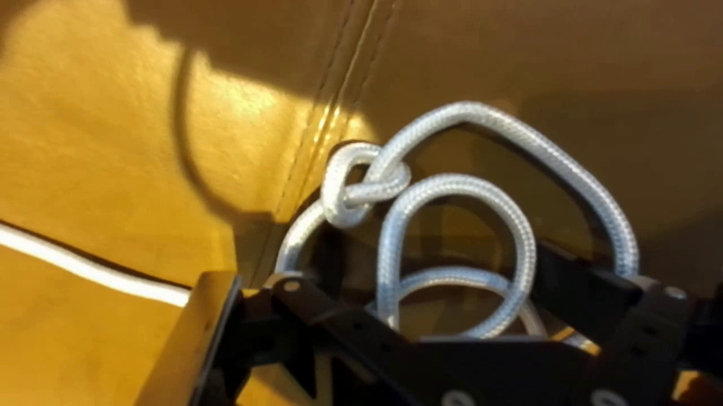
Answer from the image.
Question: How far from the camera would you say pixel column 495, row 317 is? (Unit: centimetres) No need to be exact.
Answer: 15 centimetres

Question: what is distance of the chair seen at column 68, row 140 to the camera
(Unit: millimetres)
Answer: 133 millimetres

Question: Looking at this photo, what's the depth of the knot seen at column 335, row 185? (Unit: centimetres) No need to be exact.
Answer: 13 centimetres

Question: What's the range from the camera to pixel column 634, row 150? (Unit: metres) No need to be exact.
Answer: 0.14 metres

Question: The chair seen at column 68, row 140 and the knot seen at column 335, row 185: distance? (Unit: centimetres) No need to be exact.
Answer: 9 centimetres

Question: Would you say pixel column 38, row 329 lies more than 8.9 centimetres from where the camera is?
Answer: Yes

